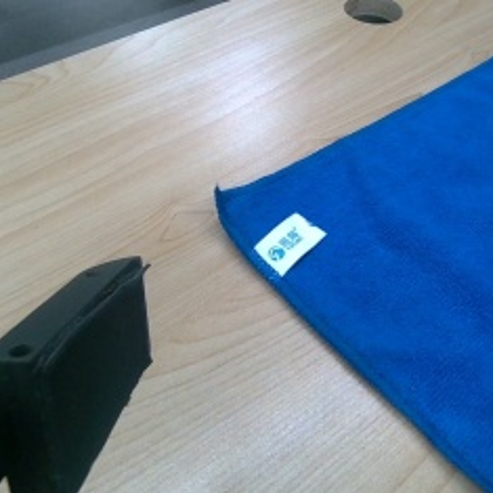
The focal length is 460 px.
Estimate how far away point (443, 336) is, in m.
0.20
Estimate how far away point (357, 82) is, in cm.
31.5
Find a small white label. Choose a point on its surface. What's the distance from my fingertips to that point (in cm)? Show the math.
Where the fingertips would meet: pixel (331, 277), depth ~ 11.2 cm
Small white label: pixel (290, 240), depth ~ 22.7 cm
Forward = object depth - fingertip depth = 22.7 - 11.2 = 11.5 cm
Right of the fingertips ~ -0.9 cm
Down from the fingertips ~ -1.2 cm
Total distance = sqrt(forward**2 + right**2 + down**2) = sqrt(11.5**2 + (-0.9)**2 + (-1.2)**2) = 11.6 cm
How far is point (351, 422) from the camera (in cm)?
17.8
